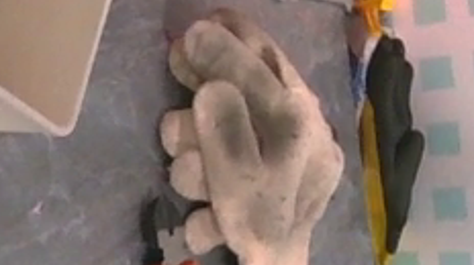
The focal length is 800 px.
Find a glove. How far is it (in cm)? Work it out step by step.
Pixel: (254, 147)
Endpoints: (172, 186), (324, 117)
Size in pixels = √((324 - 172)² + (186 - 117)²) = 167 px
Physical size ≈ 10.3 cm
Distance = focal length × physical size / size in pixels = 800 × 10.3 / 167 = 49.3 cm
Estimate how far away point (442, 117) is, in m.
0.731
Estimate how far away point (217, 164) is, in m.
0.469
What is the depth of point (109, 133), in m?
0.438
